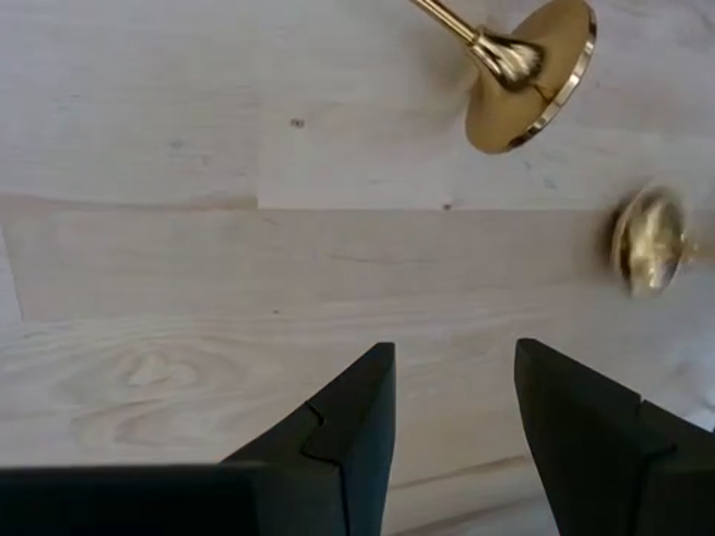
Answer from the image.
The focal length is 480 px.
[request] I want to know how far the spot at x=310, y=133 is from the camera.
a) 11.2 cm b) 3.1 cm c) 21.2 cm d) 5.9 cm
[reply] c)
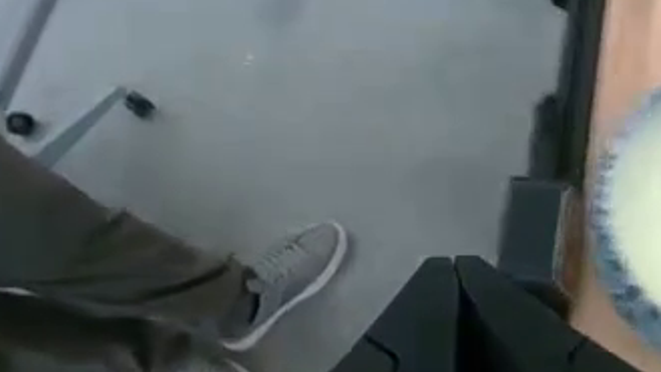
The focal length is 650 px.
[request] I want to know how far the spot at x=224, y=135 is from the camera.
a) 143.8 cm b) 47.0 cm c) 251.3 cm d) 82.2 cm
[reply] a)
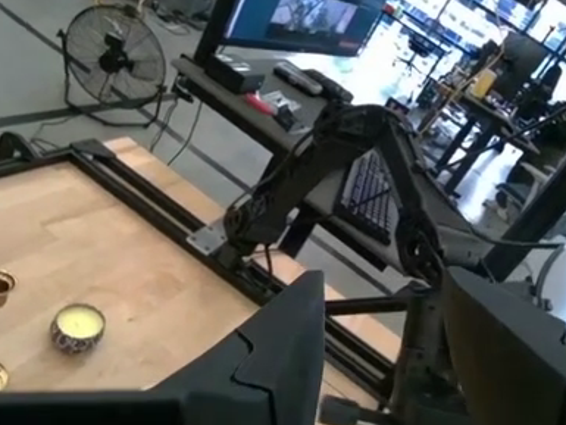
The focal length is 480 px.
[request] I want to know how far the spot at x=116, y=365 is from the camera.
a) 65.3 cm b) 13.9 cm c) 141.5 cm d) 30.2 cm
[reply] a)
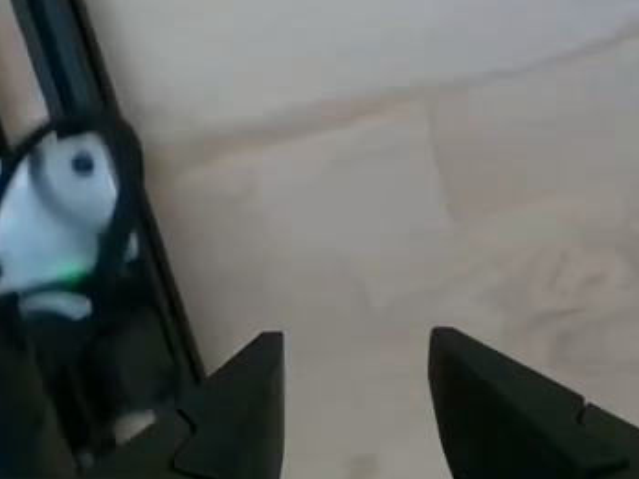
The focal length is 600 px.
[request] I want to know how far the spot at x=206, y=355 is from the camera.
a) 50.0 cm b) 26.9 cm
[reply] b)
